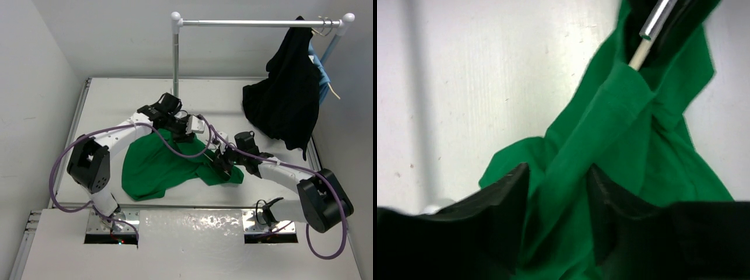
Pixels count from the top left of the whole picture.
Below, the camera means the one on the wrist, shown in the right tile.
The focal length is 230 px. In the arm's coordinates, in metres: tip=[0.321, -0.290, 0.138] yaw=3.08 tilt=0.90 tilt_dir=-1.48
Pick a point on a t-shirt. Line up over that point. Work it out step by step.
T-shirt: pixel (610, 128)
Spot straight below the gripper: (556, 168)
Offset right in the picture: about 0.034 m
Offset up in the picture: about 0.026 m
Picture right, in the arm's axes = (cos(yaw), sin(yaw)) = (cos(3.08), sin(3.08)) = (-0.998, 0.062)
Picture up, in the arm's axes = (-sin(yaw), cos(yaw)) = (-0.062, -0.998)
Move = offset right * picture right + offset up * picture up = 0.034 * (-0.998, 0.062) + 0.026 * (-0.062, -0.998) = (-0.036, -0.024) m
Goal = tip + move = (0.321, -0.290) + (-0.036, -0.024) = (0.285, -0.314) m
Length of the move = sqrt((-0.036)^2 + (-0.024)^2) = 0.043 m
Lined up before the move (within 0.02 m)? 0.043 >= 0.02, so no
